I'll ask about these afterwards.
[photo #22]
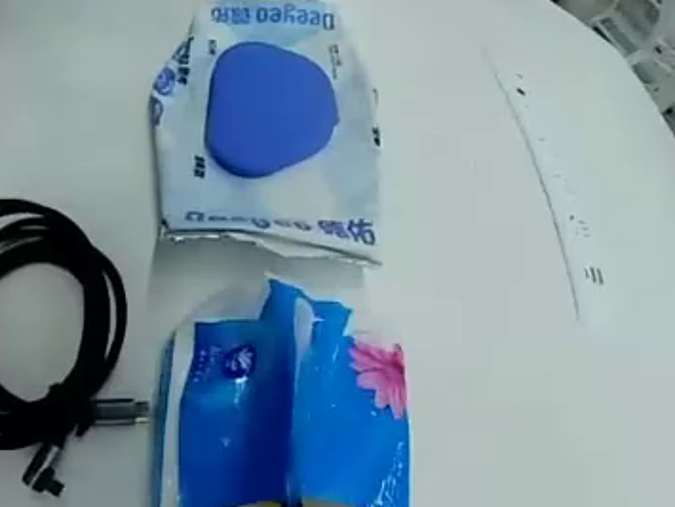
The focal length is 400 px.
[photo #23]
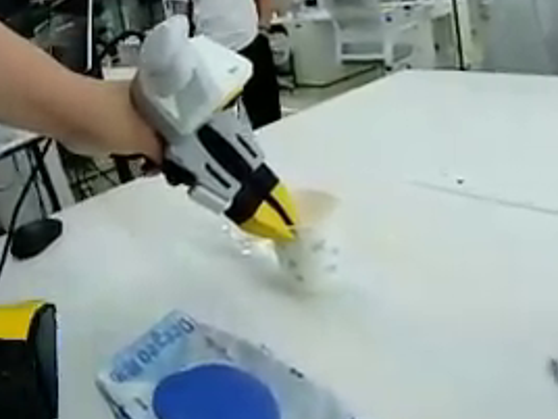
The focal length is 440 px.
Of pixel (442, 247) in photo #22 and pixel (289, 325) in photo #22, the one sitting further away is pixel (442, 247) in photo #22.
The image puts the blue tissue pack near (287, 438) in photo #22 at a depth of 4.7 inches.
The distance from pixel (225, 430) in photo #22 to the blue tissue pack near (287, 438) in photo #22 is 1.0 inches.
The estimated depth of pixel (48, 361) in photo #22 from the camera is 5.5 inches.
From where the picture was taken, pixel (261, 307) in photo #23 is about 16.8 inches away.
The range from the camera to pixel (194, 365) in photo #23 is 14.1 inches.
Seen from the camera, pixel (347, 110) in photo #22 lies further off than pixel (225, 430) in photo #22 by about 4.3 inches.
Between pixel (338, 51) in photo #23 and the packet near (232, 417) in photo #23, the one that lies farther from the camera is pixel (338, 51) in photo #23.
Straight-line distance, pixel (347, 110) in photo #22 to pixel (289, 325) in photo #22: 5.9 inches.
